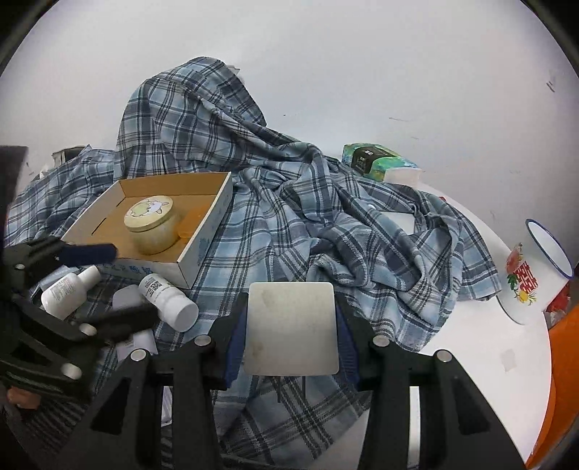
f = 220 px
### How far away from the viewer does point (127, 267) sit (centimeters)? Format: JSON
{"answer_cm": 19}

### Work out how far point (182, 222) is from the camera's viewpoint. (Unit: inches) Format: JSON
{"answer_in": 10}

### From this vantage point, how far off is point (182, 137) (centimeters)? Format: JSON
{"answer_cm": 31}

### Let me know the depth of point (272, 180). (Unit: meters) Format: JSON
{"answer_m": 0.33}

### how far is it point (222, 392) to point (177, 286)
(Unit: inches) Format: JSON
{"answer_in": 5}

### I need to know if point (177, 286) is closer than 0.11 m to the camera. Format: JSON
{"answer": false}

